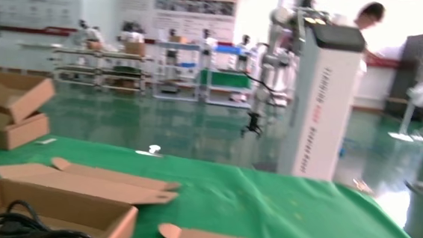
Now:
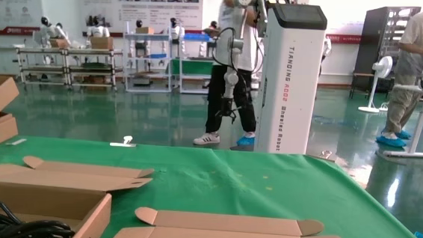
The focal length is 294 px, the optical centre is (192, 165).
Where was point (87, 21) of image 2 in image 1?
[122, 26]
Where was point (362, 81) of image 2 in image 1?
[395, 106]
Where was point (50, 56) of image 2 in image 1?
[84, 57]
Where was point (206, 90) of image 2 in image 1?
[232, 103]
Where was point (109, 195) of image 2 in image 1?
[134, 209]
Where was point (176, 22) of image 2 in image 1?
[209, 33]
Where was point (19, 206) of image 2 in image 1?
[44, 210]
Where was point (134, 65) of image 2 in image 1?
[163, 72]
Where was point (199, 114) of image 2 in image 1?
[222, 125]
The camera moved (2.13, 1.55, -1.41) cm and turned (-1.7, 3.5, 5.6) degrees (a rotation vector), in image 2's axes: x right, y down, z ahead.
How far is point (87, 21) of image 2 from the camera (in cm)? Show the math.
In image 1: (122, 26)
Lens distortion: small
Corrected for the turn = (122, 26) rotated by (1.7, -3.5, -5.6) degrees = (87, 21)
Shift in x = 87 − 87 = 0 px, too small to triangulate
Estimated depth ≈ 528.5 cm
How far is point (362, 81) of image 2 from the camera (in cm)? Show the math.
In image 1: (395, 106)
Lens distortion: small
Corrected for the turn = (395, 106) rotated by (1.7, -3.5, -5.6) degrees = (364, 81)
Shift in x = 364 − 362 = 2 px, too small to triangulate
Estimated depth ≈ 471.9 cm
